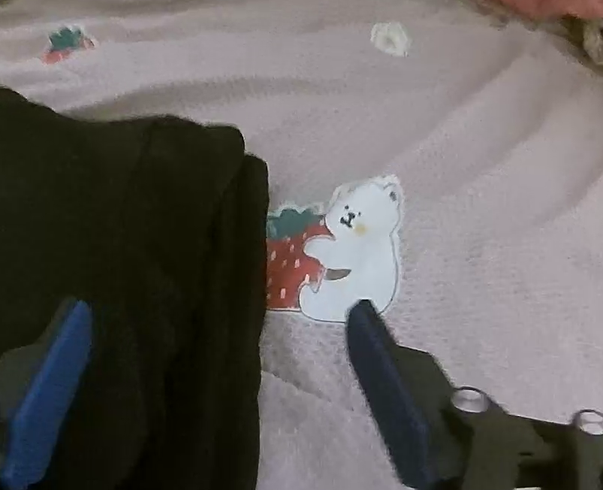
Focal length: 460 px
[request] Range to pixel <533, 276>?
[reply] 21.4 centimeters from the camera.
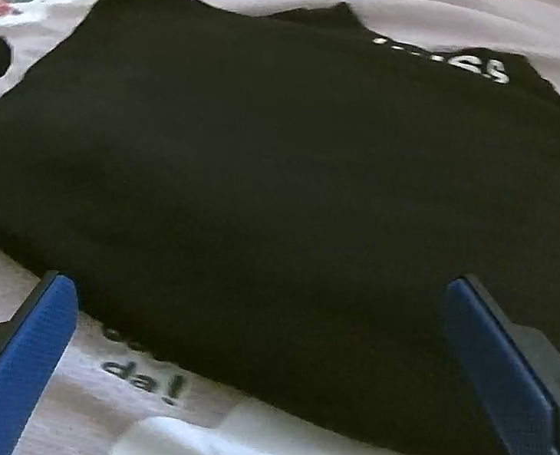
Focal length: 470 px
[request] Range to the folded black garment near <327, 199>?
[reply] 19.8 centimeters from the camera.
